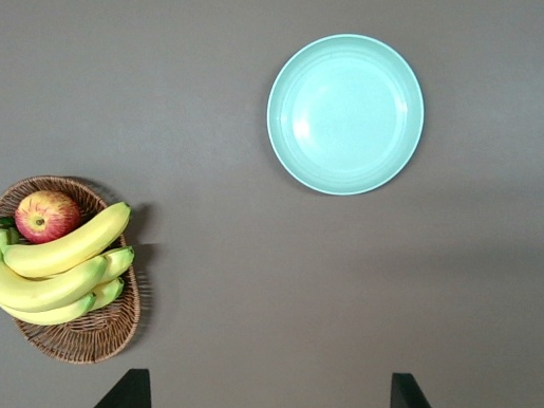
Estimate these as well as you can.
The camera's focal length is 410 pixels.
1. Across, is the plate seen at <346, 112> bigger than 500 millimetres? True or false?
False.
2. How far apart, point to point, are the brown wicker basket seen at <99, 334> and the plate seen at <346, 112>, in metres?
Approximately 0.488 metres.
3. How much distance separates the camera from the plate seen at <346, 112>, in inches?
Approximately 21.3 inches.
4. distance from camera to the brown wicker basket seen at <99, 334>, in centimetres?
Approximately 62.1 centimetres.
